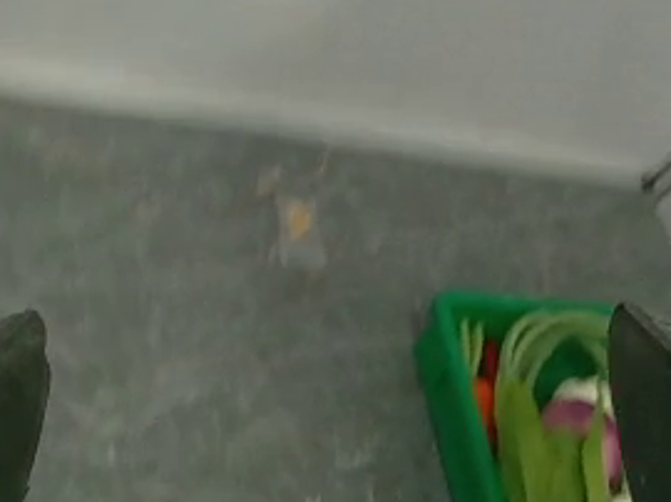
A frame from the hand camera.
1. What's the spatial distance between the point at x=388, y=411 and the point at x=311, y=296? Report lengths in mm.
Around 108mm.
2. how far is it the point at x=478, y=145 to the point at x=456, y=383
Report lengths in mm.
About 328mm.
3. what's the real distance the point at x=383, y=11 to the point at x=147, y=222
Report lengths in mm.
It's about 262mm.
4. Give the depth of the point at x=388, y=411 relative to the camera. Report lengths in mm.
It's 755mm away.
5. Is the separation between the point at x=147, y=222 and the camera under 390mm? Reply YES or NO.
NO
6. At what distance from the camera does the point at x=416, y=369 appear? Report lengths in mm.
I'd estimate 791mm.
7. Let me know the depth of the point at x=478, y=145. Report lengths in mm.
It's about 981mm away.
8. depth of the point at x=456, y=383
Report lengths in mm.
The depth is 732mm.
